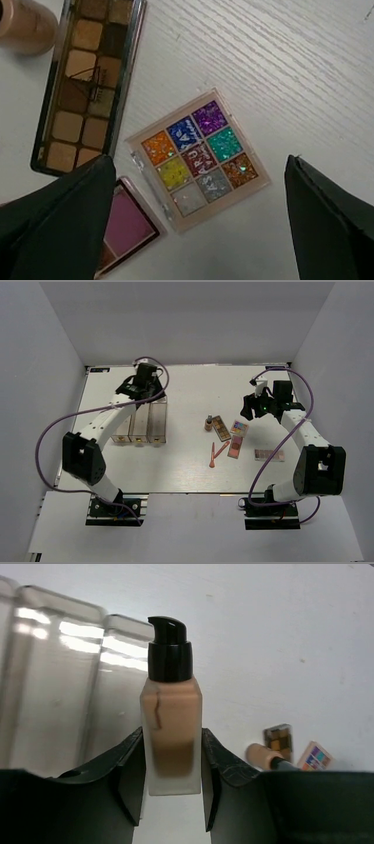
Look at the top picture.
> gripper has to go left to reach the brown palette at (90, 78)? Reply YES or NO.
YES
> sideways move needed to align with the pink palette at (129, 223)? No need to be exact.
left 2 inches
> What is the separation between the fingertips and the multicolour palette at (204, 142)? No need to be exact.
5 inches
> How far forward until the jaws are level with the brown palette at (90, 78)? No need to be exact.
4 inches
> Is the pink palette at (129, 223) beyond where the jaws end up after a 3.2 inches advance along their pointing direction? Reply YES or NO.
NO
